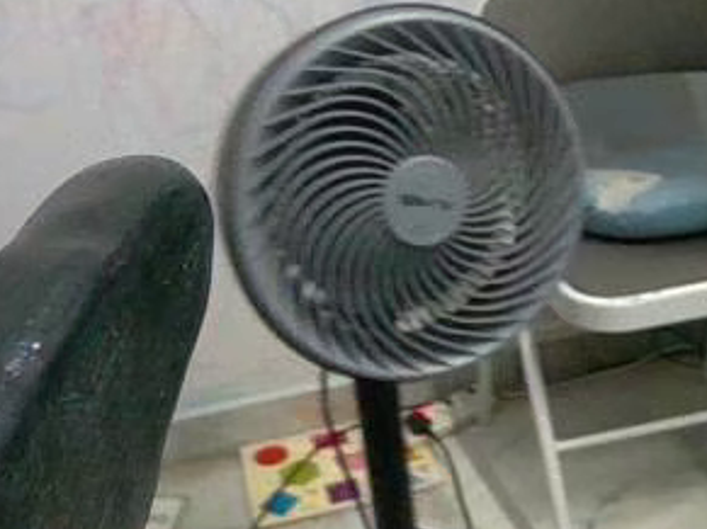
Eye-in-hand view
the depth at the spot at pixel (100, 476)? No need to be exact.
The spot at pixel (100, 476) sits about 3 inches away.
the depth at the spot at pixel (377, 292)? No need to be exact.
The spot at pixel (377, 292) sits about 27 inches away.
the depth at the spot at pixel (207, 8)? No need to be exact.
The spot at pixel (207, 8) sits about 52 inches away.
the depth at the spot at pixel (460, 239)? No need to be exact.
The spot at pixel (460, 239) sits about 27 inches away.
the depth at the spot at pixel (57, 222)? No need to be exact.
The spot at pixel (57, 222) sits about 3 inches away.
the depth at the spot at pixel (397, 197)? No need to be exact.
The spot at pixel (397, 197) sits about 26 inches away.
